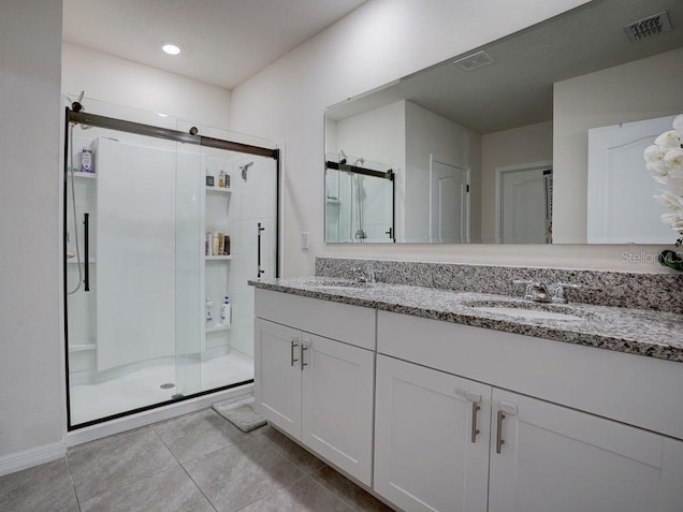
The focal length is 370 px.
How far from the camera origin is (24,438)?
172cm

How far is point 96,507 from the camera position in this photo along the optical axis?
145 cm

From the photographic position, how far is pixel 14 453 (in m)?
1.69

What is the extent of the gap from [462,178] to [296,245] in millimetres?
1307

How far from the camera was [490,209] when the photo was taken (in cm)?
164

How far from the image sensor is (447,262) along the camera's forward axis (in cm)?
177

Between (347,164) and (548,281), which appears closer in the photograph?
(548,281)

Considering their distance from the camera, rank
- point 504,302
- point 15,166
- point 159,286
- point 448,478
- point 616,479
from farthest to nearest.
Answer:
point 159,286, point 15,166, point 504,302, point 448,478, point 616,479

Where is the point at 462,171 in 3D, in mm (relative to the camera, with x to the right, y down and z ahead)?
(574, -403, 1738)

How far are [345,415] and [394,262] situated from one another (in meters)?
0.83

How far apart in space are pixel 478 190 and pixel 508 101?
15.5 inches

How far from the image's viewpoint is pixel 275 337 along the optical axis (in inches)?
73.0

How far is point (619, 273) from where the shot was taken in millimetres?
1270

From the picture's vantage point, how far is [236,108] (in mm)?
3347

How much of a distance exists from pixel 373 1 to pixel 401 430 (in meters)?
2.21

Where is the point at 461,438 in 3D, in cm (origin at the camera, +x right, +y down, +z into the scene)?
(36, 55, 111)

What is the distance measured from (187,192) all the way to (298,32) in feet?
4.31

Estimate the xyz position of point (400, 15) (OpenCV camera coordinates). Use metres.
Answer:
(0.31, -1.27, 1.94)

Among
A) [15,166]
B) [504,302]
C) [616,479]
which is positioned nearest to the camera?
[616,479]

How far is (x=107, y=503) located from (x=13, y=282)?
1073mm

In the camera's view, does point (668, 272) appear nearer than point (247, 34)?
Yes

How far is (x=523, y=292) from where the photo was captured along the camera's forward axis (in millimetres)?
1494
